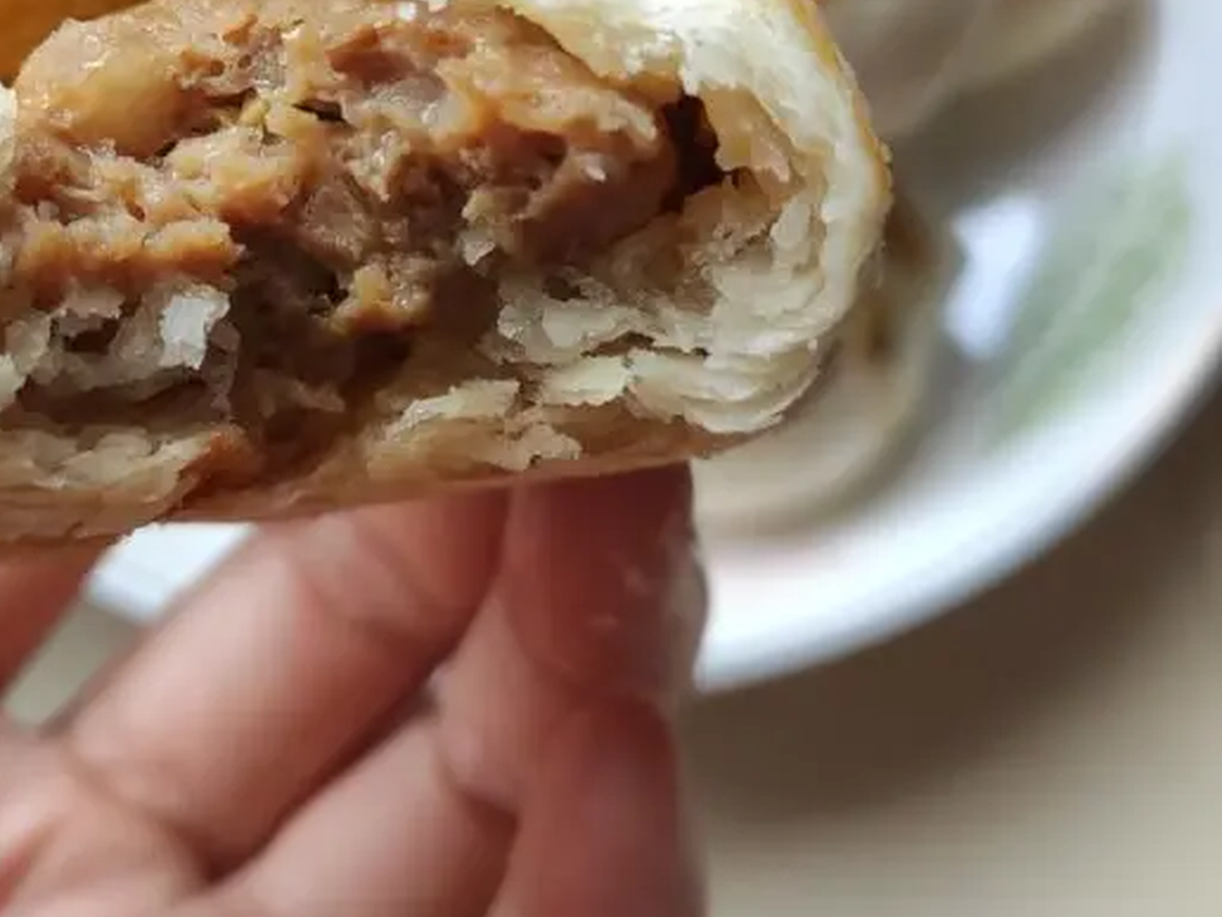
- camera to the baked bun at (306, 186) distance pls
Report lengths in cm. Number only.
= 19.7
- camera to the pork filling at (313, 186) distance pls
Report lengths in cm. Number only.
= 19.7
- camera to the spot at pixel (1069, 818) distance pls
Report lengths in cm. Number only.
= 28.5
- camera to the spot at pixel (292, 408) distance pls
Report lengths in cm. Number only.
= 19.7
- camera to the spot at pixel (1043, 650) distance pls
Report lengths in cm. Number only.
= 29.2
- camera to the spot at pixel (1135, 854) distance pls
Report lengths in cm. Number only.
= 28.3
